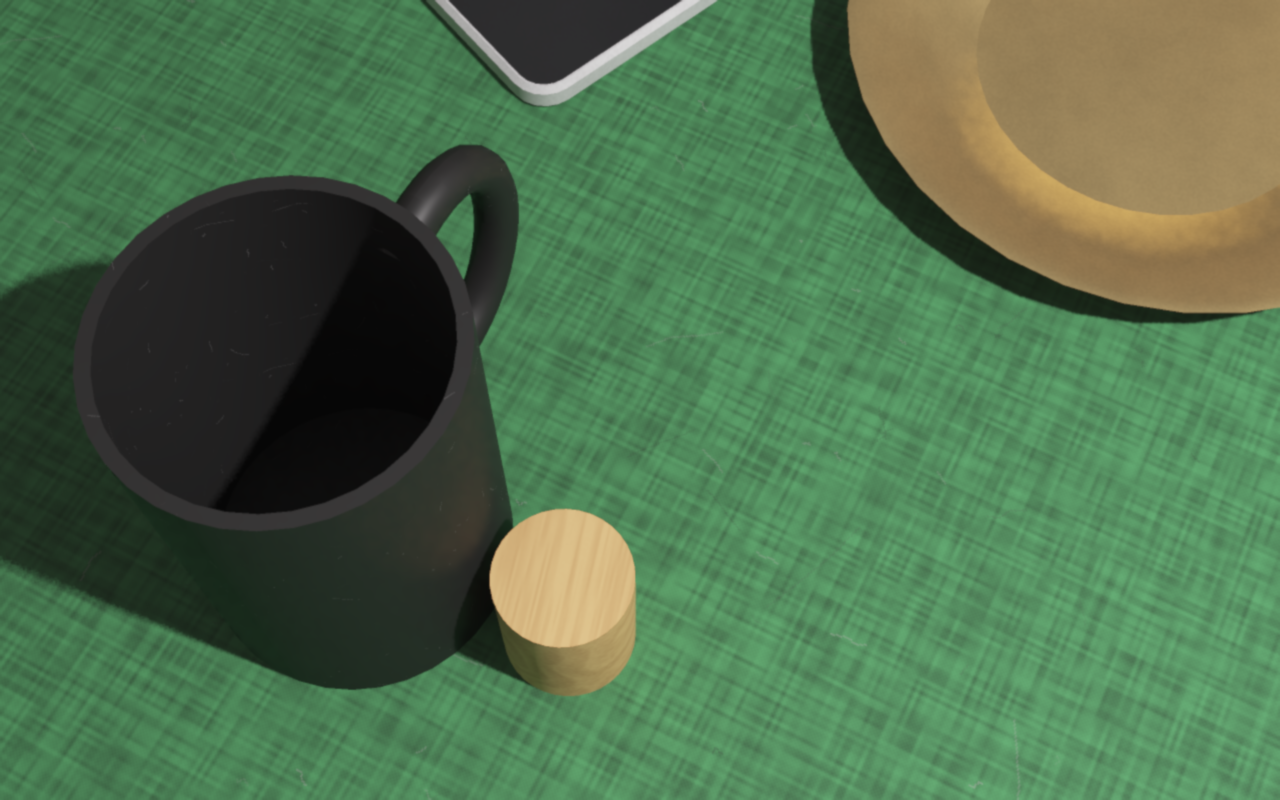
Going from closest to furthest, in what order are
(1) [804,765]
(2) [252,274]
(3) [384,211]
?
(3) [384,211]
(2) [252,274]
(1) [804,765]

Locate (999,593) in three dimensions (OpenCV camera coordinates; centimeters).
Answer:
(8.2, 4.4, 36.9)

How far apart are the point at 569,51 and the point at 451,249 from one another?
2.47 inches

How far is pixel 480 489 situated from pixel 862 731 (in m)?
0.105

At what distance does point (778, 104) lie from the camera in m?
0.426

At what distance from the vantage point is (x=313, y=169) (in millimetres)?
417

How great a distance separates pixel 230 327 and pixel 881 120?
0.555 ft

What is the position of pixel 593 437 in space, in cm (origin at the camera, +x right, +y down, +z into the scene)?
(-1.1, 0.9, 38.5)

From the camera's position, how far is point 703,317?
0.399 metres

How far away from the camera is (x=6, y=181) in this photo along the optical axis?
16.37 inches

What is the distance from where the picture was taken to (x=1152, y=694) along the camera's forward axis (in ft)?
1.177

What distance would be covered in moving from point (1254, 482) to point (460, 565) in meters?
0.189

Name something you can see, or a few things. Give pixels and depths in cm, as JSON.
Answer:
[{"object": "cylinder", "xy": [565, 601], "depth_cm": 32.9}]

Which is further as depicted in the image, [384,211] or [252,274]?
[252,274]

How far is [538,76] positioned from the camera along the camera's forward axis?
16.53 inches

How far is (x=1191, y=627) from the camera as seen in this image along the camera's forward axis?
0.365m

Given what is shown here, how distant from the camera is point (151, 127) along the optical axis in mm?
423

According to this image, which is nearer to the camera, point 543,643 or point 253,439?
point 543,643
